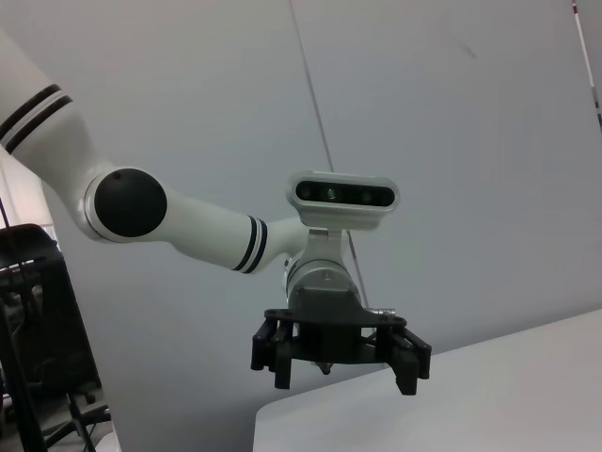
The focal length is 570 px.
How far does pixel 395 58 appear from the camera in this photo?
87.2 centimetres

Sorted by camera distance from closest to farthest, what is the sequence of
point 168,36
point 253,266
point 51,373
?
point 253,266
point 168,36
point 51,373

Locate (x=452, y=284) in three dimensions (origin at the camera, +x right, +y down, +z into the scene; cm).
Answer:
(23.0, 9.1, 90.2)

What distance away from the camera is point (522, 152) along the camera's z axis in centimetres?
89.3

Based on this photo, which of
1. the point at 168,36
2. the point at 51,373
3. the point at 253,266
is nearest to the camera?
the point at 253,266

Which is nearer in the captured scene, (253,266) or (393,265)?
(253,266)

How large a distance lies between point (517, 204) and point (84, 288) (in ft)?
2.221

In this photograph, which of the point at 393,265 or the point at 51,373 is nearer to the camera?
the point at 393,265

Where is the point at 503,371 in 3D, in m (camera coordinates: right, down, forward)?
(0.265, 0.195, 0.776)

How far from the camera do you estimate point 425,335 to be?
905 millimetres

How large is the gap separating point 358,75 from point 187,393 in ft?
1.812

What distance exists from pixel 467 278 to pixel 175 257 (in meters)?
0.455

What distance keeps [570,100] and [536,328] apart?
1.175 feet

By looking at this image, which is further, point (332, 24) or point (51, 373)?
point (51, 373)

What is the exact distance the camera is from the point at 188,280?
86.9cm

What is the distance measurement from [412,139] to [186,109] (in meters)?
0.347

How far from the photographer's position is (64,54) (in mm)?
842

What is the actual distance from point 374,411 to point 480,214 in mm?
351

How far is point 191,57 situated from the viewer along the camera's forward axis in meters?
0.854

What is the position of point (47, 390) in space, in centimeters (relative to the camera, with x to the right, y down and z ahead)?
(-99.8, 62.6, 220.9)

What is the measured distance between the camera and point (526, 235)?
903 millimetres

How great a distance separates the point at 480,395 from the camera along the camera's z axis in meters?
0.724

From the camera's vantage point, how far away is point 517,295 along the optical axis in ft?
2.983
